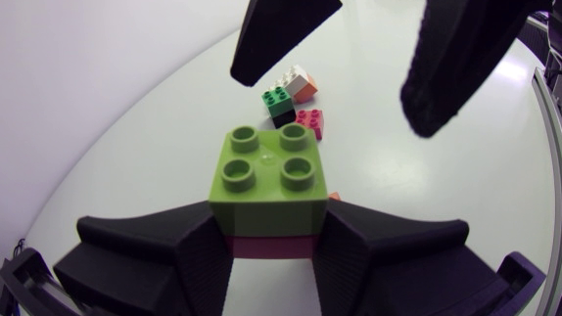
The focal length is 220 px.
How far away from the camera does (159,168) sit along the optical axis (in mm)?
307

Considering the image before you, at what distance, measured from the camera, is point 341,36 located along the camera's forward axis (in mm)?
435

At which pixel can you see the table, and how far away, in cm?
(146, 125), 40.9 cm

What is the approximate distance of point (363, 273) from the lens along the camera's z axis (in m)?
0.041

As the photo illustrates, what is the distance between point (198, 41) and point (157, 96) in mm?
248

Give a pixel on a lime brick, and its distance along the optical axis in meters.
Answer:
[267, 175], 0.062 meters

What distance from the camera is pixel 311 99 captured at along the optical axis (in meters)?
0.314

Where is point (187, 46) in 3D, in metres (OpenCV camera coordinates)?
(-0.290, -0.342, 0.583)

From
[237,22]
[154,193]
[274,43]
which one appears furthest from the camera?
[237,22]

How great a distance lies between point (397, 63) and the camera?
32.2 cm

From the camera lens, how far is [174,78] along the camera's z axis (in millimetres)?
531

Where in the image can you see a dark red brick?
(267, 248)

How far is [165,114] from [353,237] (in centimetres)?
45.5

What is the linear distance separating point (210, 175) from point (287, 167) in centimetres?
23.0

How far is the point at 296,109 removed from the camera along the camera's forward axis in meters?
0.309

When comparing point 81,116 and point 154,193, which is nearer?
point 154,193

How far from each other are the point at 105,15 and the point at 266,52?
1.991 ft

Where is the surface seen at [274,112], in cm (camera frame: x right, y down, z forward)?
(-0.8, -5.7, 27.3)

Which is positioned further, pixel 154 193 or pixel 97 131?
pixel 97 131

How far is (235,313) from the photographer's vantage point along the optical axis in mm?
159
